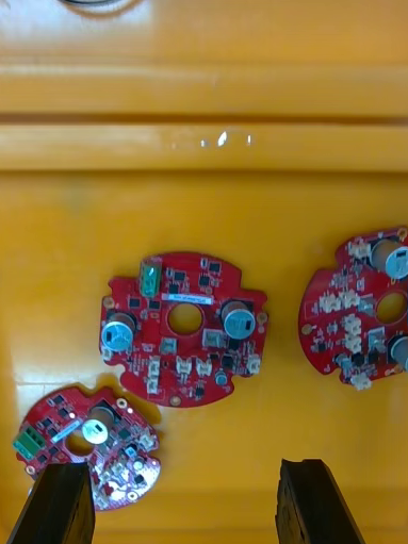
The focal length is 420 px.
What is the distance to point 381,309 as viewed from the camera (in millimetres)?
236

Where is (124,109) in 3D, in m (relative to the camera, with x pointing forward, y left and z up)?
(0.138, 0.026, 0.054)

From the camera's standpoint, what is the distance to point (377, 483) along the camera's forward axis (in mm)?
296

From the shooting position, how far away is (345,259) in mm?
218

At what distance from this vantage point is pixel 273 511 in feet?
0.989

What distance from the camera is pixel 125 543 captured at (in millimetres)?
299

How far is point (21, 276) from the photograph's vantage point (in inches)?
8.86

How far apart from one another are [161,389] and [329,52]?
0.191m

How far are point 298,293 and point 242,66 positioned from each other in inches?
5.23

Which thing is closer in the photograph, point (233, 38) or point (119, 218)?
point (233, 38)

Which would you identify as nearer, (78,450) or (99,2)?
(99,2)

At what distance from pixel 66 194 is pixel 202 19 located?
10.3 centimetres

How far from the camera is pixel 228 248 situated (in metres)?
0.224

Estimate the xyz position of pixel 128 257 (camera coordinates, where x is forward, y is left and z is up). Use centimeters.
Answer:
(22.3, 4.0, 0.8)

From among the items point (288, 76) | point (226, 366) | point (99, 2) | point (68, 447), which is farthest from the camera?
point (68, 447)

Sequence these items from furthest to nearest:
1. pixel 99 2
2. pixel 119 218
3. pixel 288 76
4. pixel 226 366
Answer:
pixel 226 366 > pixel 119 218 > pixel 99 2 > pixel 288 76

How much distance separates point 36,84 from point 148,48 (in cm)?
7.3

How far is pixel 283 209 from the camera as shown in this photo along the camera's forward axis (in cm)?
21.7

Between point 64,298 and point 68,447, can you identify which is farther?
point 68,447

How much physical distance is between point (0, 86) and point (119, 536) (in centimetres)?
30.7

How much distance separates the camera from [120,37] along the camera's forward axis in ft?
0.607

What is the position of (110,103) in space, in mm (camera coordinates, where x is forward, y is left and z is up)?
(137, 31, 55)

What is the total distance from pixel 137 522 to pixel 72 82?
0.296 meters
